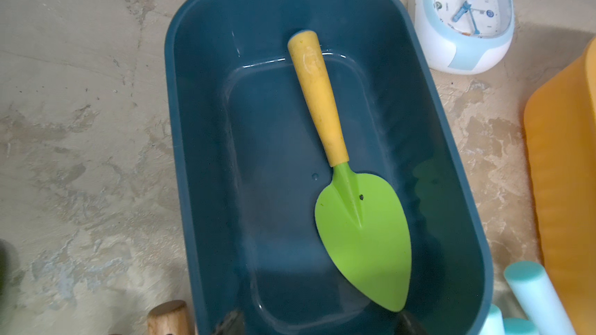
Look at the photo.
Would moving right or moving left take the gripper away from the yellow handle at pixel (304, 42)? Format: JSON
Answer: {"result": "right"}
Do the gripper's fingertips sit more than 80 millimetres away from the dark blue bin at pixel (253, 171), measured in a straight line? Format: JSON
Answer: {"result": true}
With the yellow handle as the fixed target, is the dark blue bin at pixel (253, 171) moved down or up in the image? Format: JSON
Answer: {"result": "up"}
